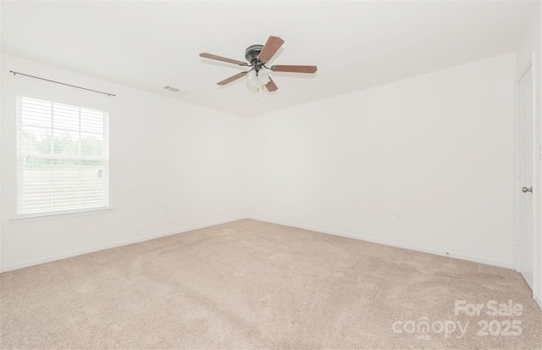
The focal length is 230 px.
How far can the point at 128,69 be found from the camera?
316cm

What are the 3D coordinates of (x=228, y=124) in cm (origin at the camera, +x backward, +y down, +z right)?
(-549, -121, -102)

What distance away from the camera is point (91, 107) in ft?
11.3

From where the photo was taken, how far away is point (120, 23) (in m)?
2.20

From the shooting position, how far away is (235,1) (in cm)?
192

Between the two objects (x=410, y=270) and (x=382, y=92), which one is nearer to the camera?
(x=410, y=270)

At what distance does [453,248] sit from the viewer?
3.14m

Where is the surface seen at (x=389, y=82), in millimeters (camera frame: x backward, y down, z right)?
(-3648, -1466, 1889)

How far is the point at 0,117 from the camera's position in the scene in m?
2.70

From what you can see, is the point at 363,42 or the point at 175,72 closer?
the point at 363,42

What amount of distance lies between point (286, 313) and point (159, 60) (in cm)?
319

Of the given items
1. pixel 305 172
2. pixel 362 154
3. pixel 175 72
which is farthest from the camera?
pixel 305 172

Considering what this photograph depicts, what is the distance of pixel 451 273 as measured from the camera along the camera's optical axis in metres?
2.65

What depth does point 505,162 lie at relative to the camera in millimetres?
2830

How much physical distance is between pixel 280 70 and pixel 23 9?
2.34m

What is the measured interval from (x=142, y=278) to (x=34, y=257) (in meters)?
1.65

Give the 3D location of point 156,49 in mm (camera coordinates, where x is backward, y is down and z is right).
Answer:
(-2656, -1449, -1327)

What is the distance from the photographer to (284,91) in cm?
400

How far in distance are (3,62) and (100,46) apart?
128 centimetres

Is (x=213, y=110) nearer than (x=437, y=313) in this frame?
No

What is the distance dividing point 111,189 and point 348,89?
4228mm

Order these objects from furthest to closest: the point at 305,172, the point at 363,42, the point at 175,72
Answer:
the point at 305,172 → the point at 175,72 → the point at 363,42

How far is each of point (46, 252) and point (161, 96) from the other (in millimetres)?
2915
